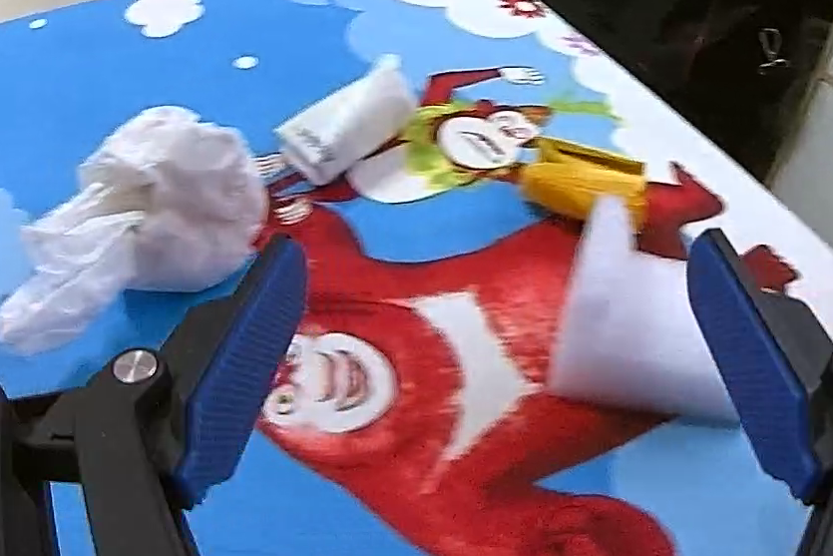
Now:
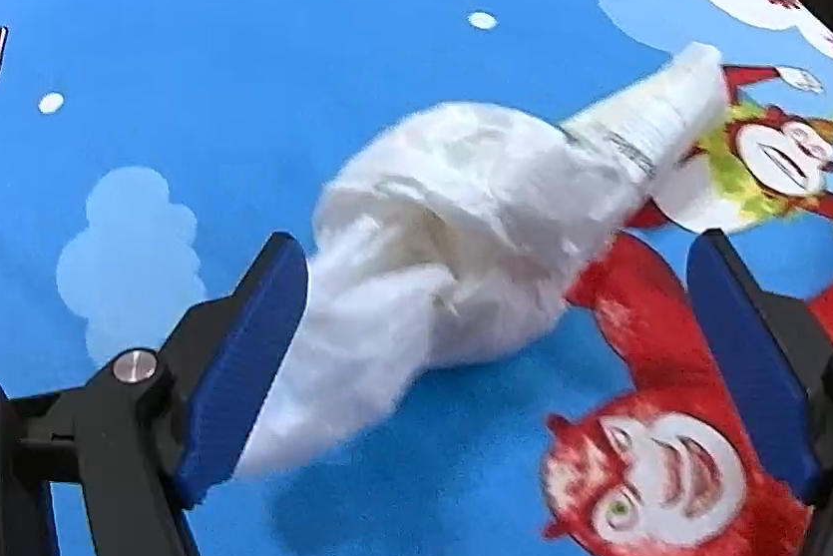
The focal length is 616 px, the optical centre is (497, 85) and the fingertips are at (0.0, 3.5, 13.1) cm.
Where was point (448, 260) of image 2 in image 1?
[148, 206]
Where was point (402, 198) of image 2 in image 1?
[110, 166]
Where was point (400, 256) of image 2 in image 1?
[117, 203]
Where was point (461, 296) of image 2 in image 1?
[148, 226]
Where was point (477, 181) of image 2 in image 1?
[146, 151]
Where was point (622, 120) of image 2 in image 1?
[316, 120]
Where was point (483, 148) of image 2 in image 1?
[154, 131]
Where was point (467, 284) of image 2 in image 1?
[151, 219]
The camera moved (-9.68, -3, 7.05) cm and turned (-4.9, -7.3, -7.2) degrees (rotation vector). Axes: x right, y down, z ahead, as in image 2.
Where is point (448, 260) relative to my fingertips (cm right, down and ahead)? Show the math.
Match in image 1: (148, 206)
Lens distortion: too large to triangulate
Depth by eye ≈ 14.2 cm
Right of the camera = (x − centre x) × depth ÷ focal length = (448 − 497) × 14.2 ÷ 616 = -1.1 cm
Down from the camera = (y − centre y) × depth ÷ focal length = (260 − 85) × 14.2 ÷ 616 = 4.0 cm
From the fingertips = (right, down, depth) − fingertips = (-1.1, 4.0, 14.2) − (0.0, 3.5, 13.1) = (-1.1, 0.5, 1.1) cm
If I closed now, would that point be between the fingertips? maybe
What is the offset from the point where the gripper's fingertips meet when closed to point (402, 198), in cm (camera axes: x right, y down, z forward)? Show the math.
Match in image 1: (110, 166)
Lens distortion: too large to triangulate
Depth by eye ≈ 14.1 cm
Right of the camera = (x − centre x) × depth ÷ focal length = (402 − 497) × 14.1 ÷ 616 = -2.2 cm
Down from the camera = (y − centre y) × depth ÷ focal length = (198 − 85) × 14.1 ÷ 616 = 2.6 cm
From the fingertips = (right, down, depth) − fingertips = (-2.2, 2.6, 14.1) − (0.0, 3.5, 13.1) = (-2.2, -0.9, 1.0) cm
If I closed now, would that point be between the fingertips? maybe
